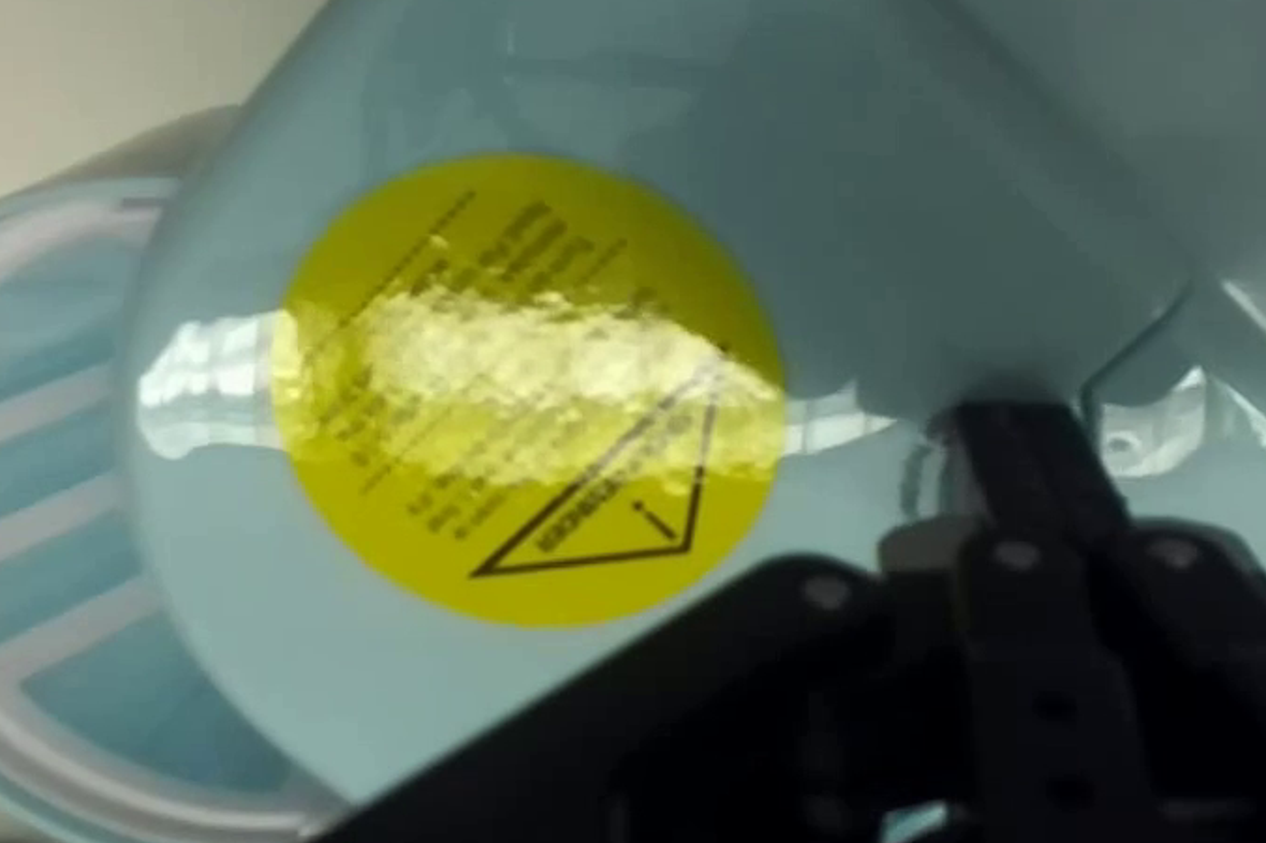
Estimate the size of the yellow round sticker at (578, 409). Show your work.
Real span ≈ 6.5 cm
Edges: (284, 297), (771, 483)
Span in pixels = √((771 − 284)² + (483 − 297)²) = 521 px
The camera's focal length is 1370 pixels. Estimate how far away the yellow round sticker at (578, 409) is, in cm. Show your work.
Depth = focal length × real span ÷ span in pixels = 1370 × 6.5 ÷ 521 = 17.1 cm
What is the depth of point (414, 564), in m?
0.182
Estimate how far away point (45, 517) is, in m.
0.222
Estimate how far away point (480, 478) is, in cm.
17.7
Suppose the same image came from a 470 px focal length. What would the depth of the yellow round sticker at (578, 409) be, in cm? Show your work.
Depth = focal length × real span ÷ span in pixels = 470 × 6.5 ÷ 521 = 5.9 cm
